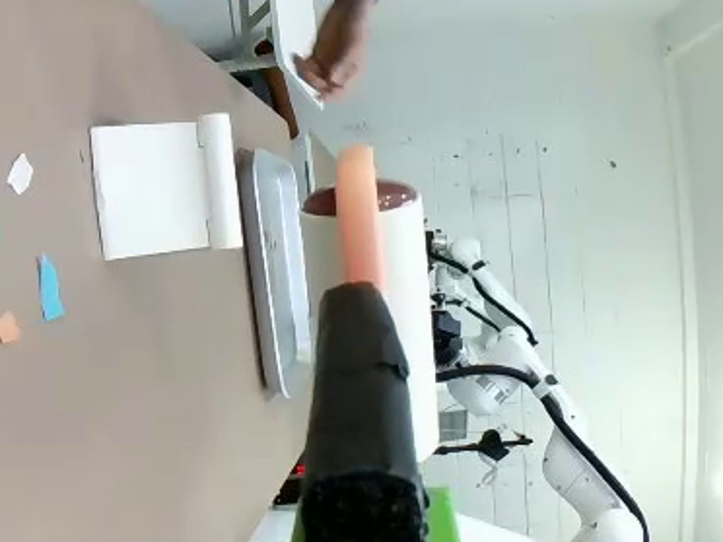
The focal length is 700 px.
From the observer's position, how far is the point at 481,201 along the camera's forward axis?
4103 millimetres

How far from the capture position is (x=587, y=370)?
3998mm

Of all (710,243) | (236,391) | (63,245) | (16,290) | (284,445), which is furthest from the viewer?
(710,243)

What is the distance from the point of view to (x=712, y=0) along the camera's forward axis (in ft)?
10.673

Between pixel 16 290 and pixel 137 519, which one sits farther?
pixel 137 519

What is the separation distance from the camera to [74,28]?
0.479 m

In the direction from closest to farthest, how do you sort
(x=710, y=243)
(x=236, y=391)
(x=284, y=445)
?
(x=236, y=391)
(x=284, y=445)
(x=710, y=243)

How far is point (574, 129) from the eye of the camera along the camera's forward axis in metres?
4.015

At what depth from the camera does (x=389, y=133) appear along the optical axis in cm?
419.7

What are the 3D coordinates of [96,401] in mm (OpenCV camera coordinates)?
(-188, 89, 466)

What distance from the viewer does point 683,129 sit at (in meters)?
3.843

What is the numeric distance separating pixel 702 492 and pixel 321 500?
4342 mm

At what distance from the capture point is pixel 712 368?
3.607 metres

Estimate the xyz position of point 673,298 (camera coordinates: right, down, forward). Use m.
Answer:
(1.858, 0.126, 3.908)

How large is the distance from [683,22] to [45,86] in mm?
4057

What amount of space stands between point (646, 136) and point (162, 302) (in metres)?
3.913

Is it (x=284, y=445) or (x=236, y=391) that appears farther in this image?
(x=284, y=445)

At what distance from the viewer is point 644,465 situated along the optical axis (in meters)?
3.941

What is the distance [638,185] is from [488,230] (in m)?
0.947

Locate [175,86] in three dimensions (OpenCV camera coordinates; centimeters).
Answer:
(-19.3, -19.8, 70.9)

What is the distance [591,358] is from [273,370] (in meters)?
3.394

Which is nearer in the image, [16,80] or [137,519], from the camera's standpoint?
[16,80]

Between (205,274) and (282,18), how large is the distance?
0.989m
